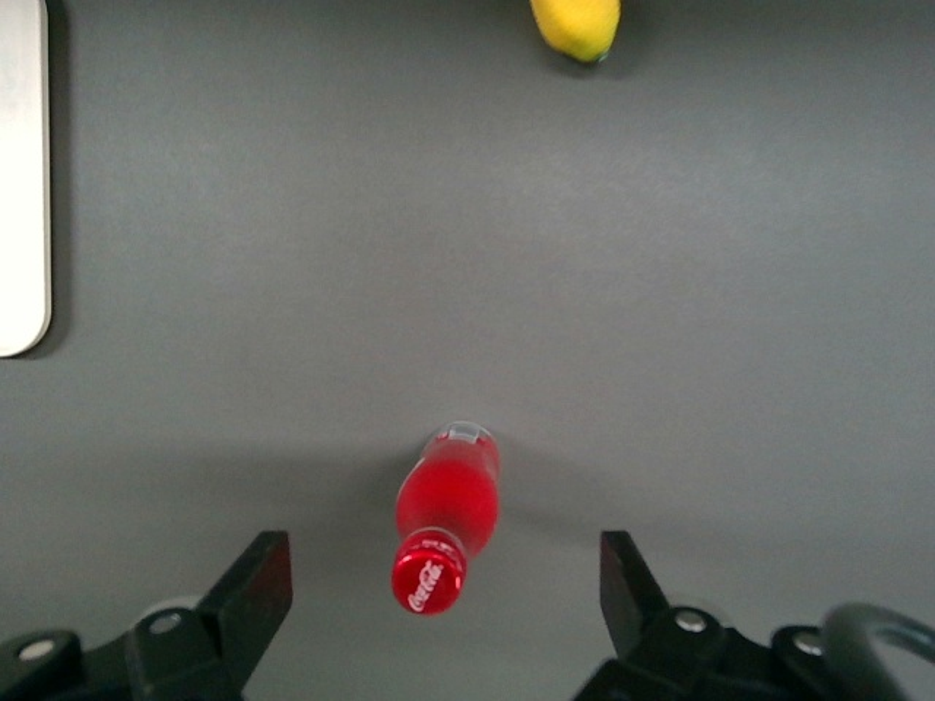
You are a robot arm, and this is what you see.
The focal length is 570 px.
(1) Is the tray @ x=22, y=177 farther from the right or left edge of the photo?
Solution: Right
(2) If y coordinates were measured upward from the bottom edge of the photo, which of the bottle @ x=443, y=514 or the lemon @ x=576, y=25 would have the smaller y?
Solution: The bottle
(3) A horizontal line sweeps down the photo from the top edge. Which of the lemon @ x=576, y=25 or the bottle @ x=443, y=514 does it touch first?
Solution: The lemon
